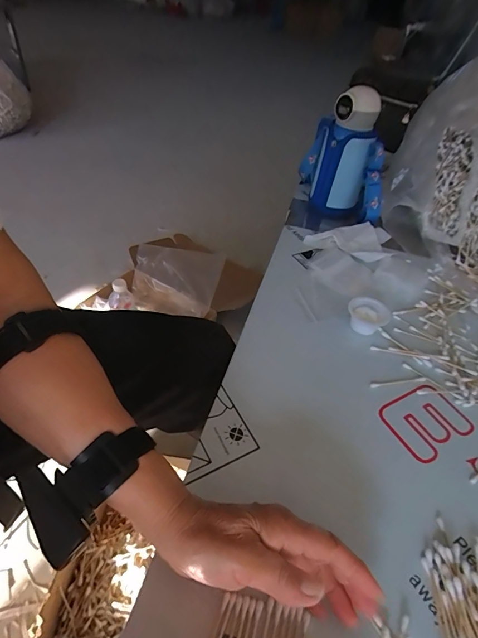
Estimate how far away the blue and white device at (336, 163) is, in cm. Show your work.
Edges: (368, 86), (358, 223)
Real size: about 25.8 cm
Size in the image = sqrt((368 - 358)^2 + (223 - 86)^2) = 137 px
Focal length: about 360 px
Depth = focal length * real size / size in the image = 360 * 25.8 / 137 = 67.8 cm
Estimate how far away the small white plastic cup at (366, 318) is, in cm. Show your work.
Edges: (350, 316), (391, 316)
Real size: about 5.6 cm
Size in the image = 391 - 350 = 41 px
Depth = focal length * real size / size in the image = 360 * 5.6 / 41 = 49.2 cm
